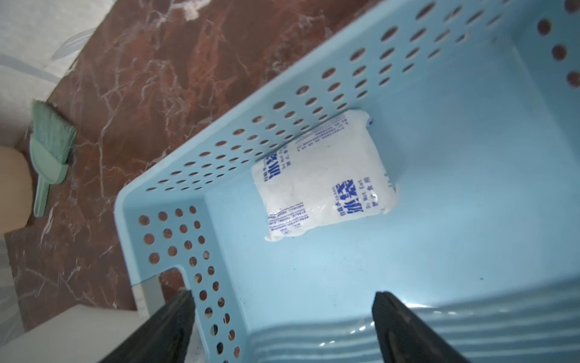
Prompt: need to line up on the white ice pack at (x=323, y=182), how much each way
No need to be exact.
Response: Jog 0.03 meters right and 0.02 meters up.

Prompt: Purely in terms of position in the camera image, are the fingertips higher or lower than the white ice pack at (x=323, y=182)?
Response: In the camera image, the fingertips appear lower than the white ice pack at (x=323, y=182).

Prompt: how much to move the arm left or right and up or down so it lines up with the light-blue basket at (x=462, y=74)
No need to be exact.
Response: The offset is 0.12 meters right and 0.09 meters up.

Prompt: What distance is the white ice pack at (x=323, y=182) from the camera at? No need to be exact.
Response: The white ice pack at (x=323, y=182) sits about 0.15 meters away.

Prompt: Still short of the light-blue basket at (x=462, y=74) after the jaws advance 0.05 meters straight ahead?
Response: Yes

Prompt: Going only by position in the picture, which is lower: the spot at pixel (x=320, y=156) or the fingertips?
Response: The fingertips are lower in the picture.

